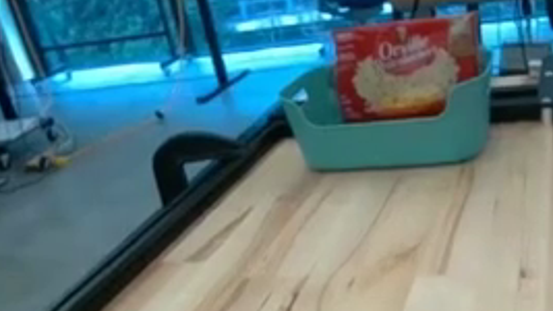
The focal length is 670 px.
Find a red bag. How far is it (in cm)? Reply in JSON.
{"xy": [404, 57], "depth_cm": 68.2}
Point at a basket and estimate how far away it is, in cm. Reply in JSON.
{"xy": [433, 139], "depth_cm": 62.2}
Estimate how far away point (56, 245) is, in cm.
294.2
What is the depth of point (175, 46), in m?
4.68
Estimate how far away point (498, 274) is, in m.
0.45
